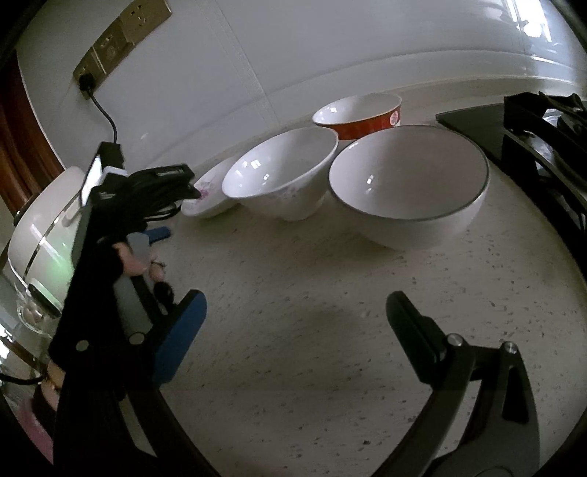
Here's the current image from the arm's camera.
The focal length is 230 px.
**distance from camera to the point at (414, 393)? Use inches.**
3.3 in.

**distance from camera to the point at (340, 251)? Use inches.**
6.8 in.

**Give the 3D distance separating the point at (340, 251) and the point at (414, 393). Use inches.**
4.6 in.

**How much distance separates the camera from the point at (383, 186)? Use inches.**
6.8 in.

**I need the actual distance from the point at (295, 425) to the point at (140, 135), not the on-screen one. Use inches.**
18.6 in.

